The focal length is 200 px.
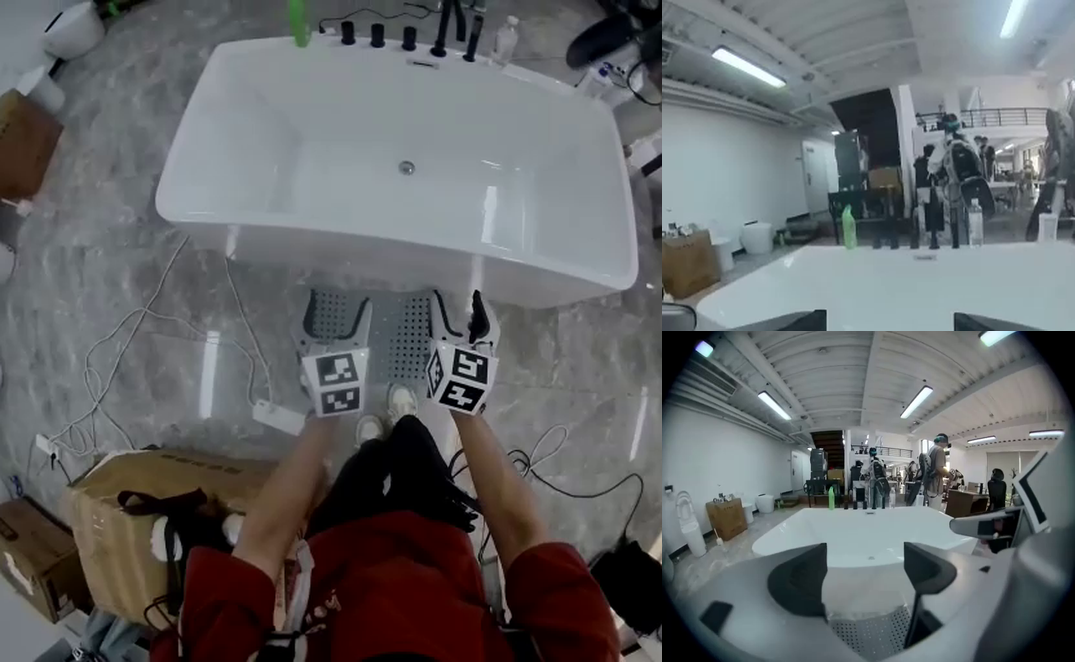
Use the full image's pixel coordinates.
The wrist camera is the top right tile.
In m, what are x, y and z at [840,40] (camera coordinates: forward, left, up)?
(2.577, 0.387, 1.657)

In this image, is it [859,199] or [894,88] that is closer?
[859,199]

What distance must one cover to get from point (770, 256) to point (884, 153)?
2.83 metres

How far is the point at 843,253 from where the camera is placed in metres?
0.98

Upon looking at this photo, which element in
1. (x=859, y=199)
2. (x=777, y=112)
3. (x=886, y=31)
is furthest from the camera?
(x=777, y=112)

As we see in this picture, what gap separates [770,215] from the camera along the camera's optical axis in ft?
12.33

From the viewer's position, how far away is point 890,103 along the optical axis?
401.2cm

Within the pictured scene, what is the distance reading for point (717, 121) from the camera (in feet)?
9.93

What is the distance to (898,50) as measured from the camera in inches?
113.68

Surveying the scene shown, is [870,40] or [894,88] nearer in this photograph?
[870,40]

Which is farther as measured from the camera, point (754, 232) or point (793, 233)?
point (793, 233)

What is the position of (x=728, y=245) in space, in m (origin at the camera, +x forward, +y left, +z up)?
(2.288, 1.922, -0.955)

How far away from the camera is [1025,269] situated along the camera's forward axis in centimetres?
55.9

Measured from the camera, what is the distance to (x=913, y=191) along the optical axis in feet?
11.55

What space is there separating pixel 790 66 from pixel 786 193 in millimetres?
2605

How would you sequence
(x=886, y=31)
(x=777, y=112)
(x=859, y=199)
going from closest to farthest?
(x=886, y=31), (x=859, y=199), (x=777, y=112)

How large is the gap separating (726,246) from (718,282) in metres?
0.50

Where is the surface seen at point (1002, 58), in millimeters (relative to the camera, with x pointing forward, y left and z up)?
(2821, -2101, 1893)

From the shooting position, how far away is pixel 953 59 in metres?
3.02

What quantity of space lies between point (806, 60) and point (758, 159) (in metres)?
2.02

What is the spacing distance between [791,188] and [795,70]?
8.400 ft

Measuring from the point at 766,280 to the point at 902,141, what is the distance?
3.22m

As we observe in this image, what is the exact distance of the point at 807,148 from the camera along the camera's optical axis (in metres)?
5.28
